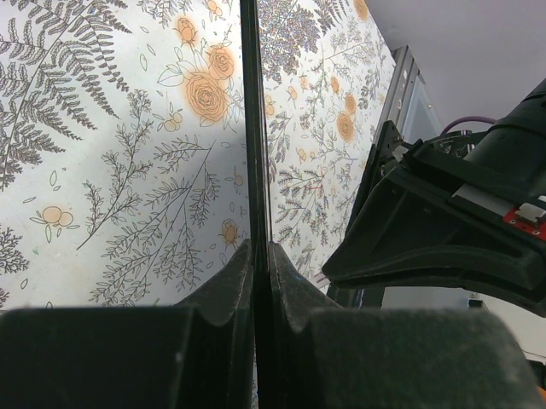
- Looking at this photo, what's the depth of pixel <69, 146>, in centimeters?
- 20.6 cm
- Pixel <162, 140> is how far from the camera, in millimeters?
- 252 mm
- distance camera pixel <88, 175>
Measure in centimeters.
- 21.2 cm
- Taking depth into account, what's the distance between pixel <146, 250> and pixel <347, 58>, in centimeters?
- 38.5 cm
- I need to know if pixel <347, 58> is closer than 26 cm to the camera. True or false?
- false
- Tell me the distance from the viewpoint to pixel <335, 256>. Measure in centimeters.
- 23.1 cm
